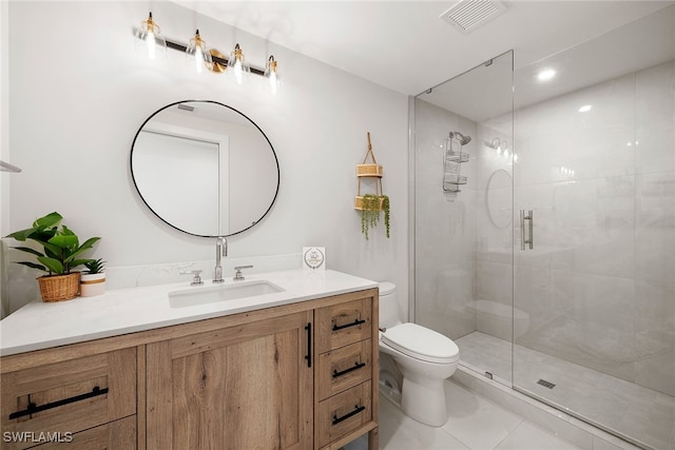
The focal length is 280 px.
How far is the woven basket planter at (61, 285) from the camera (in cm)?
111.9
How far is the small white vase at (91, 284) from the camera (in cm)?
120.3
